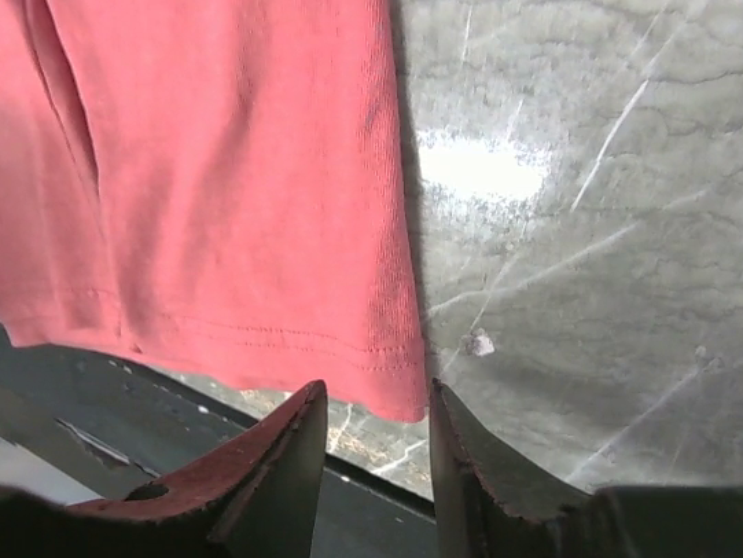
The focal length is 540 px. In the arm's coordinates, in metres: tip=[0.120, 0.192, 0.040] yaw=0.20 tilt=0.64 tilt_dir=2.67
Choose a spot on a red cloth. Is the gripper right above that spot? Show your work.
Red cloth: at (172, 171)
Going straight down, the gripper lands at: (416, 356)
Gap right in the picture ≈ -0.099 m
Gap up in the picture ≈ 0.046 m
Picture right, in the arm's axes = (cos(yaw), sin(yaw)) = (cos(0.20), sin(0.20)) = (0.980, 0.199)
Picture up, in the arm's axes = (-sin(yaw), cos(yaw)) = (-0.199, 0.980)
Move = gap right × picture right + gap up × picture up = -0.099 × (0.980, 0.199) + 0.046 × (-0.199, 0.980) = (-0.106, 0.025) m
Goal = tip + move = (0.120, 0.192) + (-0.106, 0.025) = (0.014, 0.217) m
Distance to move = √((-0.106)² + 0.025²) = 0.109 m
Lined up (within 0.02 m)? 0.109 ≥ 0.02, so no
